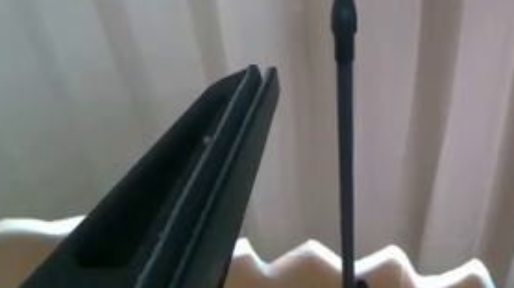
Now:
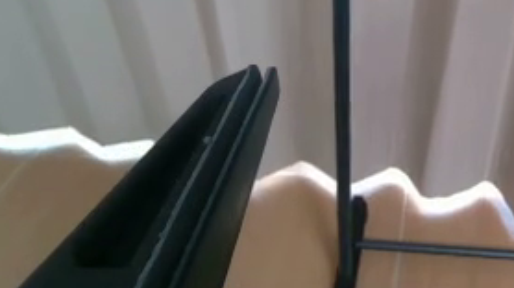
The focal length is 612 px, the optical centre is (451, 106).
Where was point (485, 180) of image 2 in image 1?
[474, 256]
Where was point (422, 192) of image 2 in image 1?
[418, 269]
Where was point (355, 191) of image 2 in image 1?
[358, 269]
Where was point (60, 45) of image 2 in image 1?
[98, 154]
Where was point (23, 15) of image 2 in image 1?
[67, 132]
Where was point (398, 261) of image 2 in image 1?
out of view
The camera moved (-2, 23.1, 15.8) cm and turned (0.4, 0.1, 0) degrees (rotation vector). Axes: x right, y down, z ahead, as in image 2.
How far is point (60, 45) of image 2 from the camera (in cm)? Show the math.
Match in image 1: (98, 154)
Lens distortion: small
With the camera's turn undone = (98, 154) rotated by (-0.4, -0.1, 0) degrees = (96, 158)
Disparity in y = 158 - 45 = 113 px
Pixels from centre = 158 - 106 = 52 px
Depth = (focal length · move down - pixels from centre · move ahead) / disparity = (612 · 23.1 - 52 · 15.8) / 113 = (14137.2 - 821.6) / 113 = 13315.6 / 113 = 117.8 cm
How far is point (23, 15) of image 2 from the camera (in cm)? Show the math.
Match in image 1: (67, 132)
Lens distortion: too large to triangulate
Depth by eye ≈ 112.0 cm
